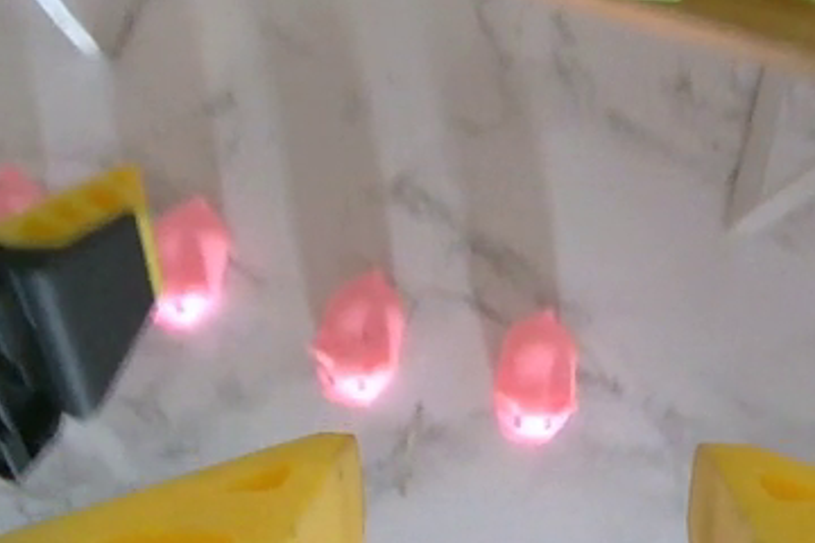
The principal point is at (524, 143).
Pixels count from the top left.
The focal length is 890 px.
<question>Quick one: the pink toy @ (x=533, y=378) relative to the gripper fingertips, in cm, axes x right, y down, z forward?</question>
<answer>(0.2, 5.0, 23.4)</answer>
